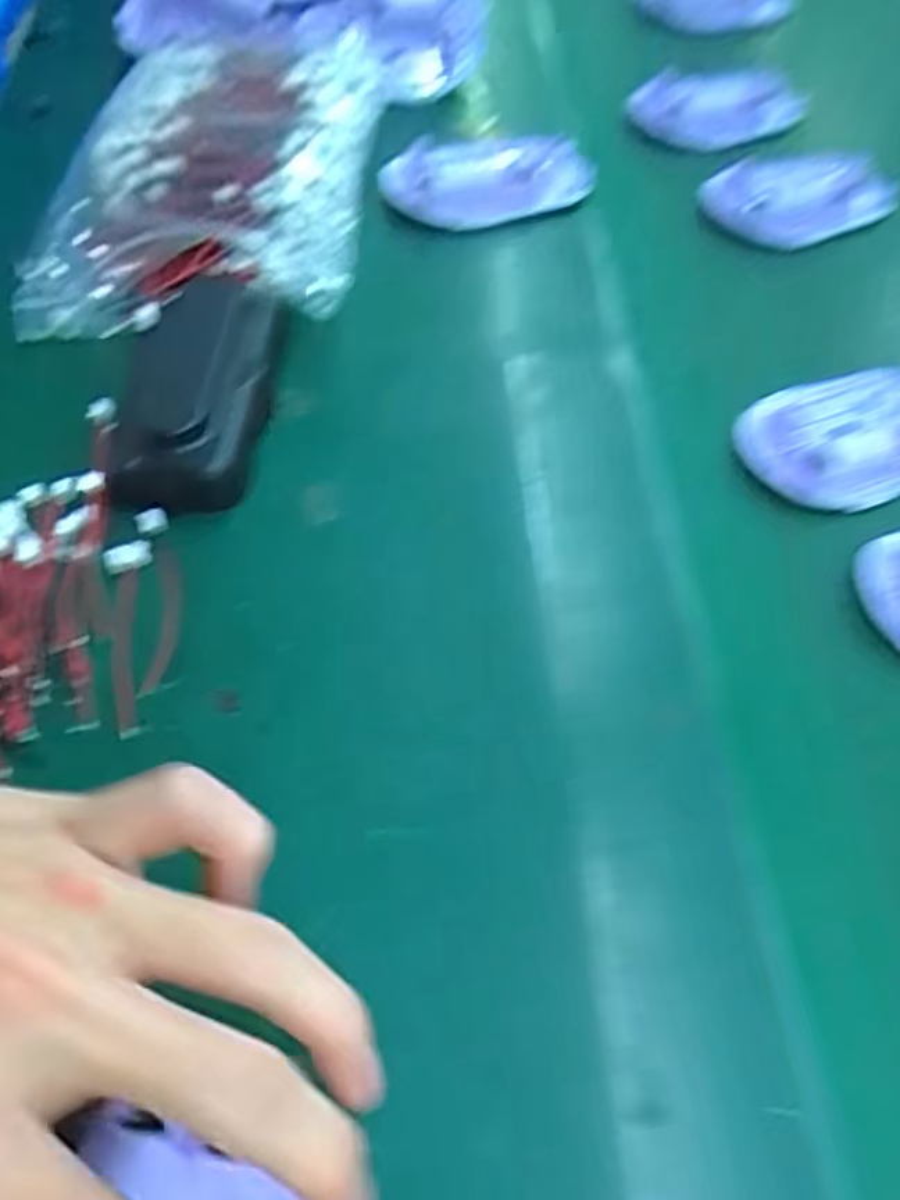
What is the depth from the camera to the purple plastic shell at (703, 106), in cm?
46.4
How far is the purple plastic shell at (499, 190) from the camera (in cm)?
41.9
